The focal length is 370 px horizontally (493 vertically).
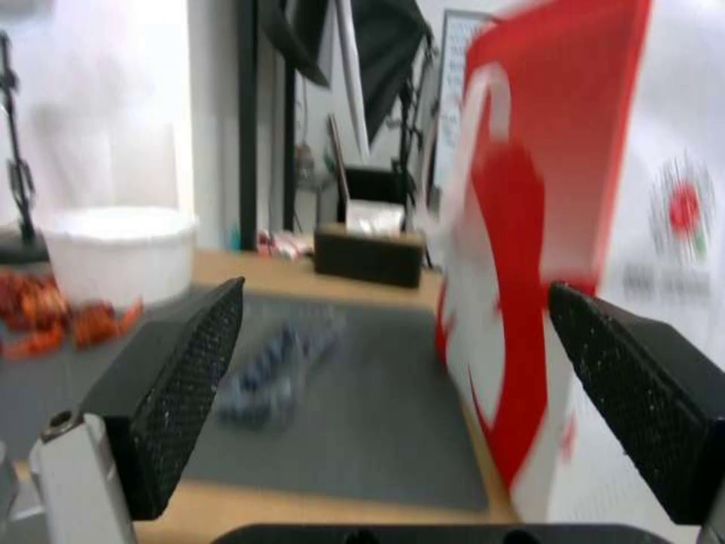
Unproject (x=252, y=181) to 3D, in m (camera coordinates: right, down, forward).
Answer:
(-0.307, -0.194, 1.005)

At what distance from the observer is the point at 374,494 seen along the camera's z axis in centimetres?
29.5

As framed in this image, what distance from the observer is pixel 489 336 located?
1.014ft

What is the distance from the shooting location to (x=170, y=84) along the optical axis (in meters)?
0.824

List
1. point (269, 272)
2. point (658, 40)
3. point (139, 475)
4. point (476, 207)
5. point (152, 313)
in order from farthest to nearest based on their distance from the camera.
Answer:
point (269, 272), point (152, 313), point (476, 207), point (658, 40), point (139, 475)

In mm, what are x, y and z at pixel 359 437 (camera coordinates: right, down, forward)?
(-5, 118, 354)

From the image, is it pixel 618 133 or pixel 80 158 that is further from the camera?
pixel 80 158

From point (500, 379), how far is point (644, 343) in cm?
22.3

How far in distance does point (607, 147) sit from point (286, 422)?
31.6cm

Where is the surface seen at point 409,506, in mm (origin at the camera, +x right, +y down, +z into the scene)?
(36, 136, 286)

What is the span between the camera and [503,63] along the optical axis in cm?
25.9

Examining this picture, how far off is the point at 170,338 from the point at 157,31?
92.5 cm

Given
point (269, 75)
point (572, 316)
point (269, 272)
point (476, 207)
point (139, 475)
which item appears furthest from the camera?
point (269, 75)

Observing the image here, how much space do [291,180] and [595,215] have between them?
138.8cm

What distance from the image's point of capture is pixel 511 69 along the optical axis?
9.93 inches

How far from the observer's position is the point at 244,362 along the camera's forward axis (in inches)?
17.99

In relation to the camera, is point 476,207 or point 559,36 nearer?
point 559,36

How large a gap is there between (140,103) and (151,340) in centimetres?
93.4

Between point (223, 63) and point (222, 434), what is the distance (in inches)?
33.93

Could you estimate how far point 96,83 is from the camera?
2.717 ft

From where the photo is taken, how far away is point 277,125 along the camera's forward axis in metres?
1.326

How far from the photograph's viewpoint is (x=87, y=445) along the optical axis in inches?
2.47

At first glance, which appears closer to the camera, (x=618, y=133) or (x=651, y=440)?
(x=651, y=440)
